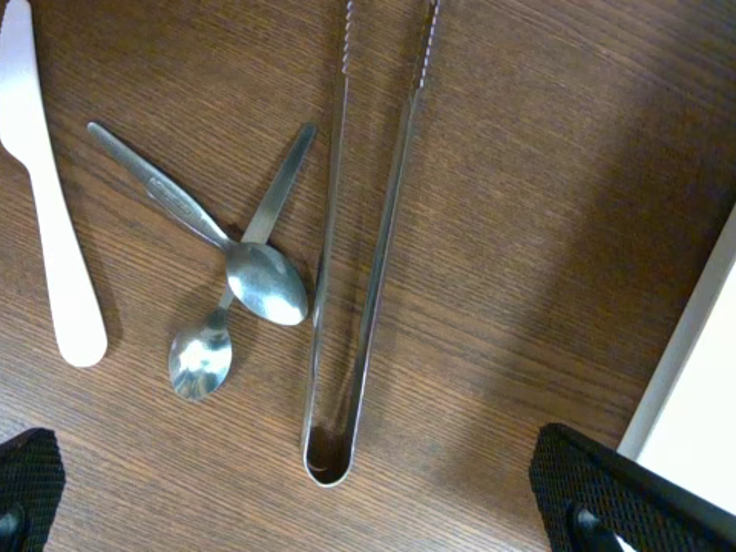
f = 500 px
> What distance lies between the white plastic knife @ column 20, row 121 and the tips of the gripper (cm)? Tell me briefly.
Around 21.1 centimeters, I'd say.
> Please estimate the fingertips' distance from the long metal handle @ column 181, row 206. Give it in cm. Answer in a sentence.
The long metal handle @ column 181, row 206 is 15.9 centimeters away.
> To line the tool tip up with the slim metal utensil handle @ column 327, row 476, do you move up or down in the image? Tell me briefly.
Needs to go down.
> Sighting down the gripper, is the steel spoon @ column 266, row 285 within 2 centimeters of that line? Answer yes or no.
no
> Does the slim metal utensil handle @ column 327, row 476 lie left or right of the jaws? Tell me briefly.
Right for the slim metal utensil handle @ column 327, row 476.
